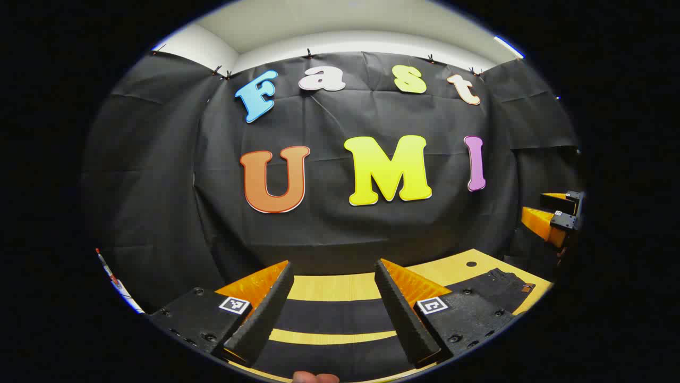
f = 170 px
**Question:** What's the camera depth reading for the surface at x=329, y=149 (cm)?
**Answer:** 66.4 cm

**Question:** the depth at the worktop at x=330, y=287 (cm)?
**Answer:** 57.3 cm

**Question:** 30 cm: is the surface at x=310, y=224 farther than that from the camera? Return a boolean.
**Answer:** True

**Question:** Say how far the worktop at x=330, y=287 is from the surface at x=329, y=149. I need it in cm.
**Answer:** 62.4 cm

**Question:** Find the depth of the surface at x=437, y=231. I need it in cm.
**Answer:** 62.5 cm

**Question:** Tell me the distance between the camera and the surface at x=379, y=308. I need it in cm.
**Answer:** 39.6 cm

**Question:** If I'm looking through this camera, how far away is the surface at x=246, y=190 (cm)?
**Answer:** 65.7 cm

